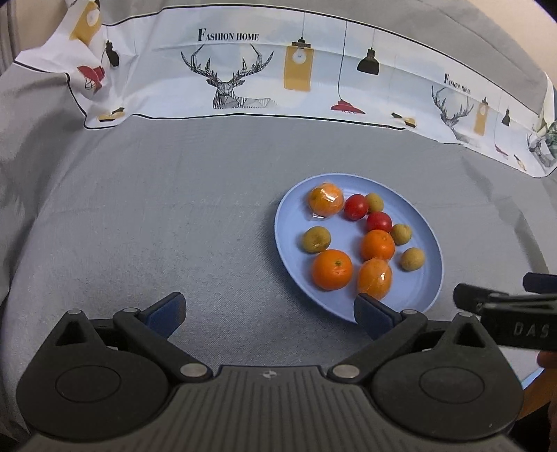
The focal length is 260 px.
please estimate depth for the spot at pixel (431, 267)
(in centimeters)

25.8 cm

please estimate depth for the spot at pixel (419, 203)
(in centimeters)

34.5 cm

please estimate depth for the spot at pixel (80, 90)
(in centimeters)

29.7 cm

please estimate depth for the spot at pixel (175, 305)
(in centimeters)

12.6 cm

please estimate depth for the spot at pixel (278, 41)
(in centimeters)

43.8 cm

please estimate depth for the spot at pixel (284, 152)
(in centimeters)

36.9 cm

